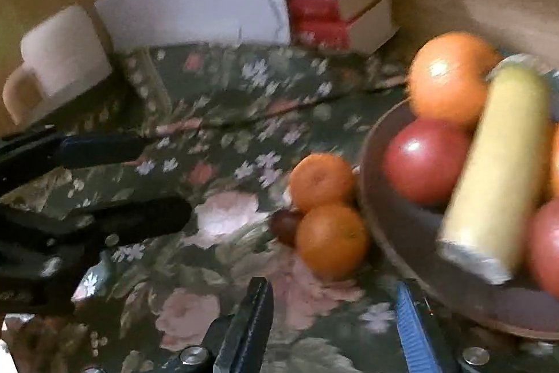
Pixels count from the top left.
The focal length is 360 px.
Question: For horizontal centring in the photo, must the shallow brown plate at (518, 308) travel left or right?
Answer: left

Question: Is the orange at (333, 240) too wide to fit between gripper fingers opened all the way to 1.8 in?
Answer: No.

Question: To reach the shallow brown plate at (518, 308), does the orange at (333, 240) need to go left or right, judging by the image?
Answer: right

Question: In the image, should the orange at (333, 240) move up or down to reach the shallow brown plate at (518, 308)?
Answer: down

